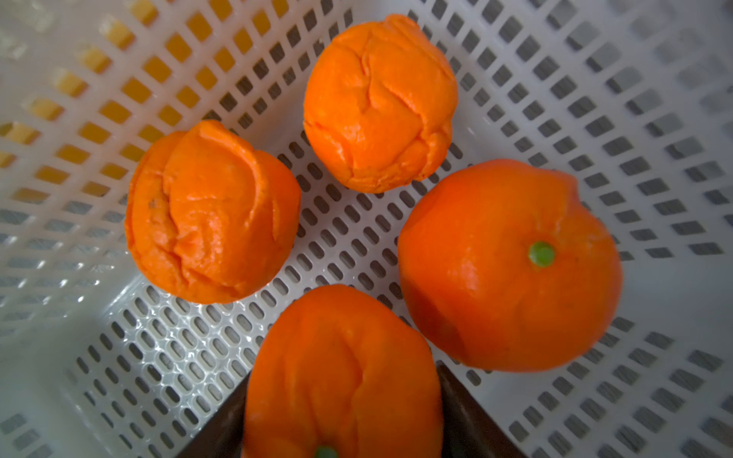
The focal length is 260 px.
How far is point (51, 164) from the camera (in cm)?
9.0
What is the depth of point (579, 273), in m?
0.08
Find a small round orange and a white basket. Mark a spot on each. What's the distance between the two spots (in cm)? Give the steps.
Small round orange: at (215, 196), depth ≈ 9.1 cm
White basket: at (596, 92), depth ≈ 9.8 cm
Offset across the image ≈ 14.7 cm
Depth offset = 9.8 − 9.1 = 0.7 cm
Straight-line distance = √(offset across the image² + depth offset²) = √(14.7² + 0.7²) = 14.7 cm
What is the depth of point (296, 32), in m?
0.12
